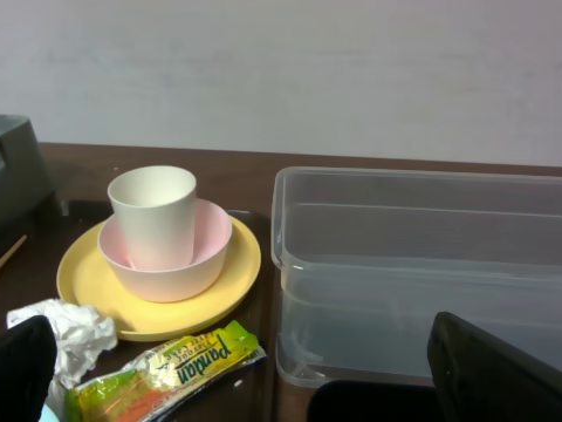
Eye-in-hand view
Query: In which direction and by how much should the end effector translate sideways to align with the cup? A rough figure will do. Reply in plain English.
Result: The horizontal offset in the image from the tool tip to the cup is 76 mm to the left.
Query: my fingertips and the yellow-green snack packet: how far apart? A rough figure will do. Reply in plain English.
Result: The yellow-green snack packet is located 189 mm from the end effector's fingertips.
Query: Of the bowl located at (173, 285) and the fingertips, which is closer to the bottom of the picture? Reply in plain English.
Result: The fingertips are nearer the bottom of the picture than the bowl located at (173, 285).
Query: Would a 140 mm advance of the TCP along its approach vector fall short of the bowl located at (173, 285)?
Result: Yes
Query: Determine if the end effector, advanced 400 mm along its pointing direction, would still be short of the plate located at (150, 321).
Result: No
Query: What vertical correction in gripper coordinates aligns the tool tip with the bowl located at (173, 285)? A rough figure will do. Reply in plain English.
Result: For the arm to point straight at the bowl located at (173, 285), its up/down shift in the gripper frame is 113 mm down.
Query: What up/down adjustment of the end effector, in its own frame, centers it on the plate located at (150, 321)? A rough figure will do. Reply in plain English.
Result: For the arm to point straight at the plate located at (150, 321), its up/down shift in the end effector's frame is 140 mm down.
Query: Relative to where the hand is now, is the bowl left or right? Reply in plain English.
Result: To line up with the bowl, the gripper must shift left.
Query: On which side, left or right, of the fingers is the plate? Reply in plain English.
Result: Relative to my fingers, the plate is on my left.
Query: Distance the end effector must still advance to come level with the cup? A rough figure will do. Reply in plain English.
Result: Measured along the approach axis, the fingertips are short of the cup by 251 mm.
